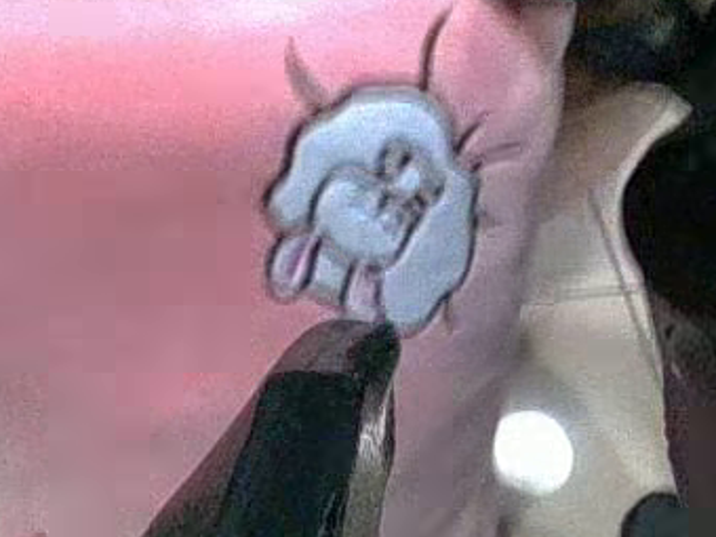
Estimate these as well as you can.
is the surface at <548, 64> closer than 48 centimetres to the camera yes
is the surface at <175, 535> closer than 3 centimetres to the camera no
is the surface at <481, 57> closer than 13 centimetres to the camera no
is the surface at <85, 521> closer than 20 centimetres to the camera no
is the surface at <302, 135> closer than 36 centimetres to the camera yes
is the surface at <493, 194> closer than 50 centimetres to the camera yes
